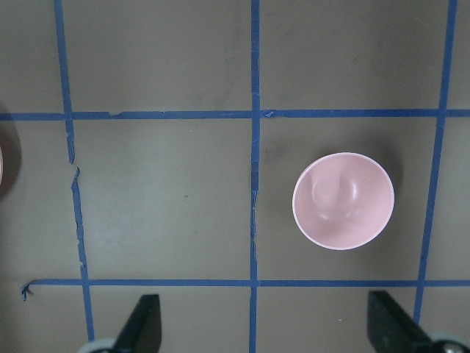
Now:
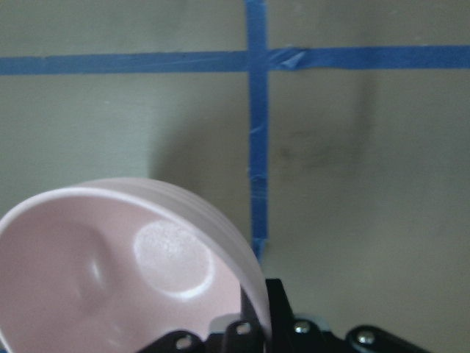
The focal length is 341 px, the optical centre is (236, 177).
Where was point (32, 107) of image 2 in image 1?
[153, 132]
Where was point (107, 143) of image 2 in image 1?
[188, 148]
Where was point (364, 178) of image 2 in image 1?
[298, 159]
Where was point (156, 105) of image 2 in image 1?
[212, 131]
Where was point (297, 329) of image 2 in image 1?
on the gripper
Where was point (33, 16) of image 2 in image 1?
[162, 94]
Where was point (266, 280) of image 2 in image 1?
on the gripper
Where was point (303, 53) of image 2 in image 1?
[273, 111]
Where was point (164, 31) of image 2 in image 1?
[219, 102]
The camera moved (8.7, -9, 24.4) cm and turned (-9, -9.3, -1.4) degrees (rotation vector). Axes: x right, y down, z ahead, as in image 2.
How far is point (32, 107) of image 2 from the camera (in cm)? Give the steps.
In image 1: (153, 132)
Lens distortion: small
Without the rotation = (153, 132) rotated by (9, 9.3, 1.4) degrees = (210, 76)
Disparity in x = 210 - 32 = 178 px
Pixels from centre = 210 - 236 = -26 px
Depth = (focal length * move right - pixels from centre * move ahead) / disparity = (341 * 8.7 - (-26) * 24.4) / 178 = (2966.7 - (-634.4)) / 178 = 3601.1 / 178 = 20.2 cm
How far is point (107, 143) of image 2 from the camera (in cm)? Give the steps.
In image 1: (188, 148)
Lens distortion: small
Without the rotation = (188, 148) rotated by (9, 9.3, 1.4) degrees = (245, 93)
Disparity in x = 245 - 107 = 138 px
Pixels from centre = 245 - 236 = 9 px
Depth = (focal length * move right - pixels from centre * move ahead) / disparity = (341 * 8.7 - 9 * 24.4) / 138 = (2966.7 - 219.6) / 138 = 2747.1 / 138 = 19.9 cm
